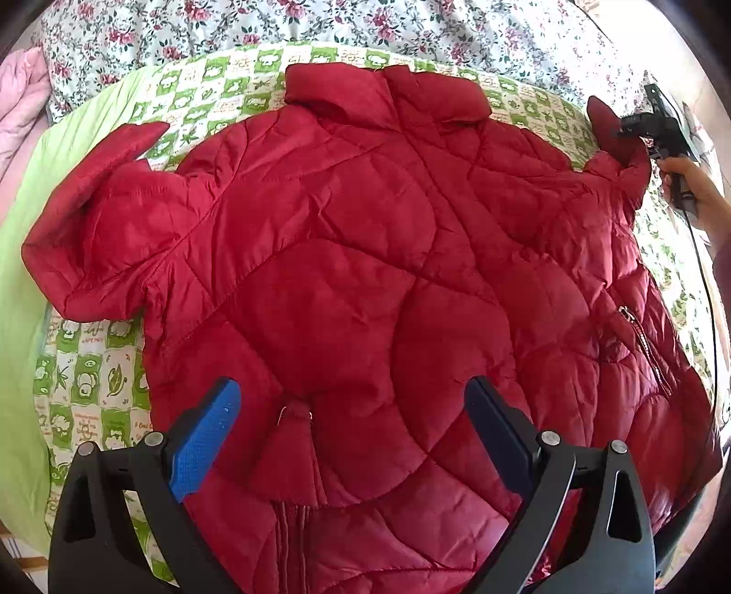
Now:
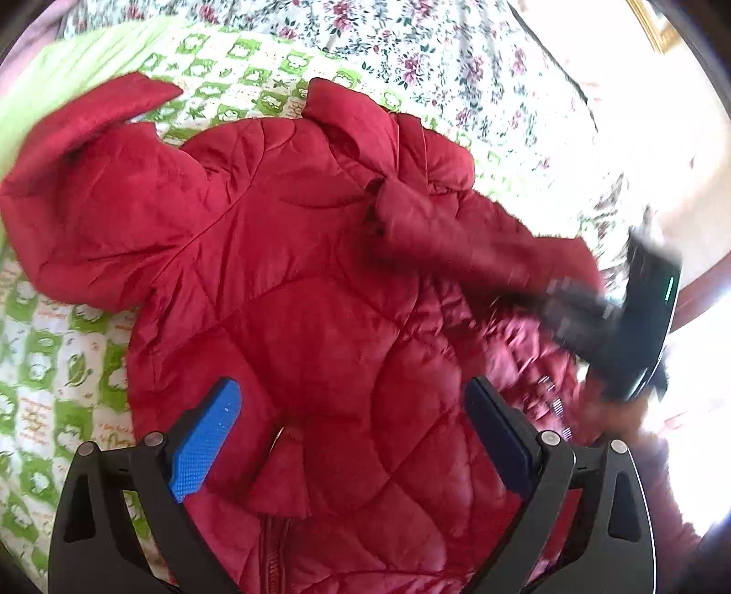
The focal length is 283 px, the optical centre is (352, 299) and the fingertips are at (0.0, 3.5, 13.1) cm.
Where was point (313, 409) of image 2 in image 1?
[317, 381]
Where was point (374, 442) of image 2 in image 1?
[400, 413]
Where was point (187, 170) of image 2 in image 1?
[166, 184]
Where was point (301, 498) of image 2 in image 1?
[314, 485]
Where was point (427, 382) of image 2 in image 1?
[461, 331]
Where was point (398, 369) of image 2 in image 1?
[417, 322]
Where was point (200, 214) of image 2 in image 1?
[185, 217]
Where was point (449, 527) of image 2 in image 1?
[513, 512]
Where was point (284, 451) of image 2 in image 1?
[289, 431]
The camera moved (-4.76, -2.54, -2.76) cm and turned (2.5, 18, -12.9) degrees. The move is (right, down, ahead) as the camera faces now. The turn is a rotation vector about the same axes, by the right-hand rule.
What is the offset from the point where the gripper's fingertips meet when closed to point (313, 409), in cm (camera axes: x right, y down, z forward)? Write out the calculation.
In image 1: (317, 381)
Lens distortion: small
With the camera's turn undone = (317, 381) rotated by (-2.5, -18, 12.9) degrees = (197, 382)
Parallax in x = 197 - 313 = -116 px
Pixels from centre = 197 - 352 = -155 px
Depth = (focal length * move right - pixels from centre * move ahead) / parallax = (283 * (-4.76) - (-155) * (-2.76)) / (-116) = (-1347.08 - 427.8) / (-116) = -1774.88 / (-116) = 15.3 cm
Right of the camera ≈ -2.2 cm
Down from the camera ≈ 6.4 cm
From the fingertips = (right, down, depth) - fingertips = (-2.2, 6.4, 15.3) - (0.0, 3.5, 13.1) = (-2.2, 2.9, 2.2) cm
Between the fingers? no
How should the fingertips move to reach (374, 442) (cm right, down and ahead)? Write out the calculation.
In image 1: (400, 413)
Lens distortion: small
With the camera's turn undone = (400, 413) rotated by (-2.5, -18, 12.9) degrees = (282, 427)
Parallax in x = 282 - 374 = -92 px
Pixels from centre = 282 - 352 = -70 px
Depth = (focal length * move right - pixels from centre * move ahead) / parallax = (283 * (-4.76) - (-70) * (-2.76)) / (-92) = (-1347.08 - 193.2) / (-92) = -1540.28 / (-92) = 16.7 cm
Right of the camera ≈ 1.5 cm
Down from the camera ≈ 9.3 cm
From the fingertips = (right, down, depth) - fingertips = (1.5, 9.3, 16.7) - (0.0, 3.5, 13.1) = (1.5, 5.8, 3.6) cm
Between the fingers? no
